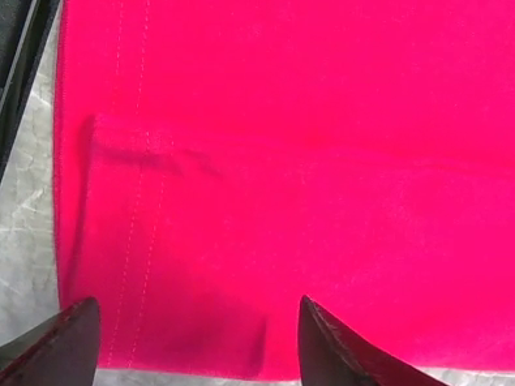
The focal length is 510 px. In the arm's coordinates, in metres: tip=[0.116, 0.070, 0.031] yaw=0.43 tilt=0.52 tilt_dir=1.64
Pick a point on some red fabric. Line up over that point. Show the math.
Red fabric: pixel (369, 127)
Where the gripper would land: (185, 280)
Gap right in the image: about 0.061 m
Gap up in the image: about 0.047 m
Image right, in the arm's axes = (cos(yaw), sin(yaw)) = (cos(0.43), sin(0.43)) = (0.909, 0.417)
Image up, in the arm's axes = (-sin(yaw), cos(yaw)) = (-0.417, 0.909)
Move = gap right * image right + gap up * image up = 0.061 * (0.909, 0.417) + 0.047 * (-0.417, 0.909) = (0.036, 0.068) m
New position = tip + move = (0.116, 0.070) + (0.036, 0.068) = (0.152, 0.138) m
Distance to move = sqrt(0.036^2 + 0.068^2) = 0.077 m
Lined up already (within 0.02 m)? 0.077 >= 0.02, so no
